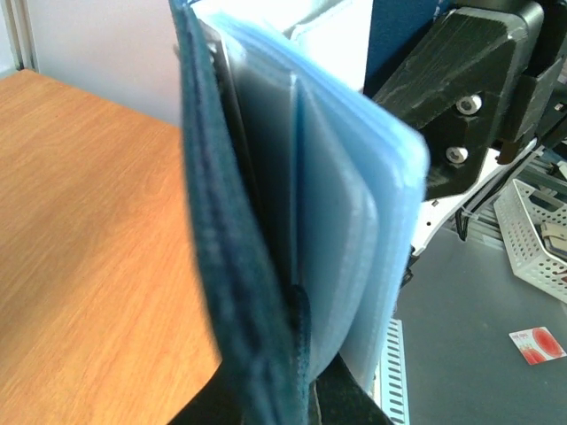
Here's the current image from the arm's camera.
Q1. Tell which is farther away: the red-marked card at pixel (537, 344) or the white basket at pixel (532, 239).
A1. the white basket

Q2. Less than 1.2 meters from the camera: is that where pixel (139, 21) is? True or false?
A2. true

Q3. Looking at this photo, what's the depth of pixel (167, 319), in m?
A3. 0.445 meters

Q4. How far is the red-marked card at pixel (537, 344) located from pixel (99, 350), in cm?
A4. 69.6 centimeters

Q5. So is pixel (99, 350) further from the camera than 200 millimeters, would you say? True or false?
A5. true

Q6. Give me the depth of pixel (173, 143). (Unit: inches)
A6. 27.2 inches

